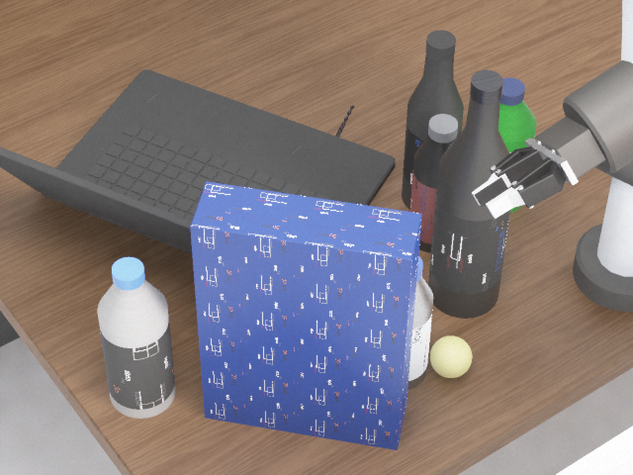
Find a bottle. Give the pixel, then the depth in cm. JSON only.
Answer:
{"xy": [136, 342], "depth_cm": 149.6}

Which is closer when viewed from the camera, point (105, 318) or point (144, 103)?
point (105, 318)

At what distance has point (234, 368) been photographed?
1.514m

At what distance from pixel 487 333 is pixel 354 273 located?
1.062 feet

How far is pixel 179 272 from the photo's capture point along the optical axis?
1.715 meters

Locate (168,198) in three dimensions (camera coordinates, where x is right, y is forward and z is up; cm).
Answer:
(-16.5, 177.2, 4.4)

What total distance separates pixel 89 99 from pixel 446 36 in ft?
1.609

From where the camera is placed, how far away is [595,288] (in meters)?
1.670

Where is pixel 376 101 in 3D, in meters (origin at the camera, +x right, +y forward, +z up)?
(0.072, 1.902, 0.163)

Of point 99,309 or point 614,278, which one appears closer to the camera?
point 99,309

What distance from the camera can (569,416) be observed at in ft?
8.514

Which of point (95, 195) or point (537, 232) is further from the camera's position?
point (537, 232)

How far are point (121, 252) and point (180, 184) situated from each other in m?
0.111

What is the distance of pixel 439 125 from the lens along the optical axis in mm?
1630

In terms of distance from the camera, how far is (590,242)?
1.701 m

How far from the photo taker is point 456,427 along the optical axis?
1.578 metres

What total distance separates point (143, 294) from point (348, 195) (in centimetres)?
37.1

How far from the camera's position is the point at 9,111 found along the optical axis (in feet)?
6.188
